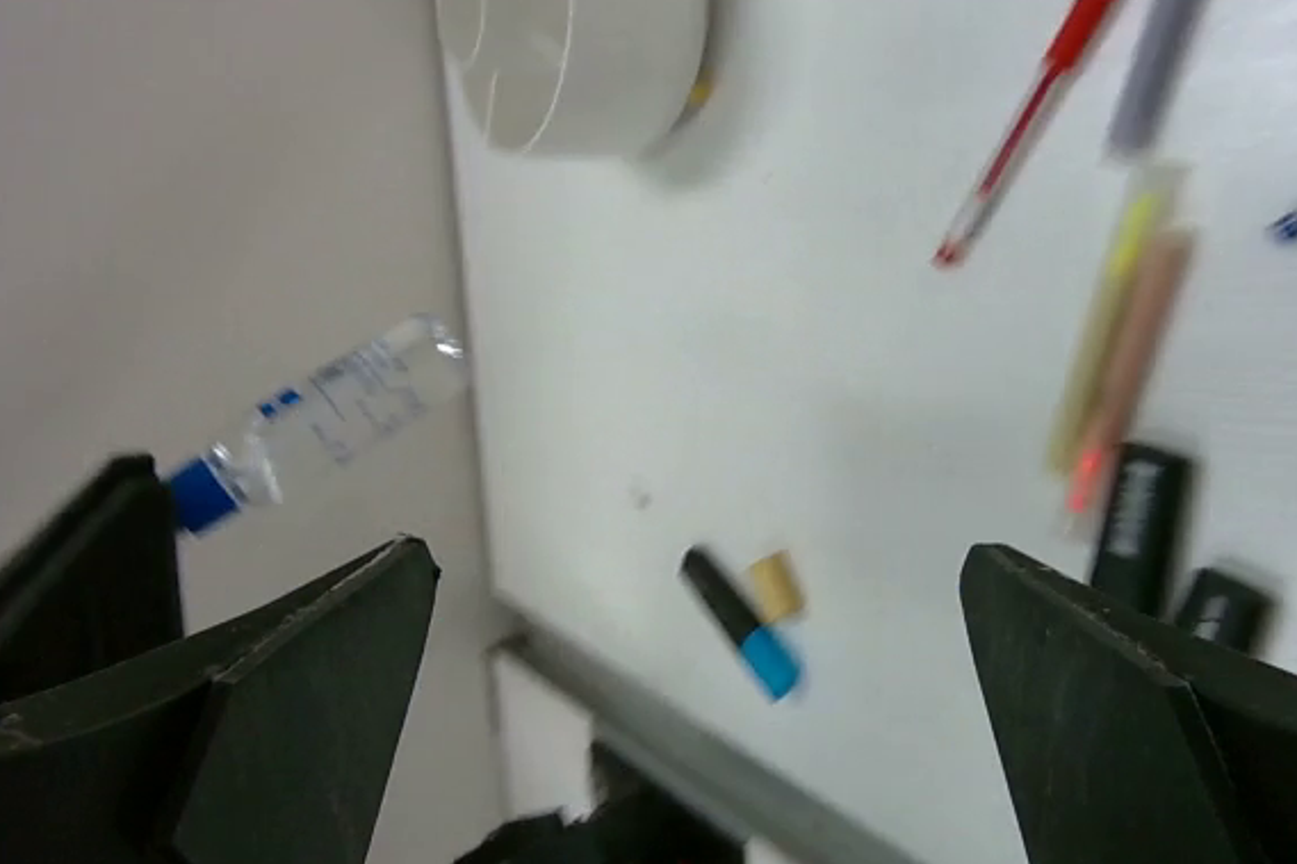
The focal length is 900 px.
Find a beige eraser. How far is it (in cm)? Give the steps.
Location: (773, 582)
Opposite edges: (765, 558), (785, 617)
Size in the image = √((785 - 765)² + (617 - 558)²) = 62 px
Real size ≈ 3.2 cm
Distance from the camera = focal length · real size / size in the image = 900 · 3.2 / 62 = 46.5 cm
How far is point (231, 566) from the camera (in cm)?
73.2
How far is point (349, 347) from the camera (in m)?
0.772
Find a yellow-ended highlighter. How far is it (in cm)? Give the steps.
Location: (1159, 178)
Opposite edges: (1049, 468), (1163, 165)
Size in the image = √((1163 - 1049)² + (468 - 165)²) = 324 px
Real size ≈ 11.3 cm
Distance from the camera = focal length · real size / size in the image = 900 · 11.3 / 324 = 31.4 cm
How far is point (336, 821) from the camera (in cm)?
11.3
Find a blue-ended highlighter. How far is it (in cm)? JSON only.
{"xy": [757, 644], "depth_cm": 49.6}
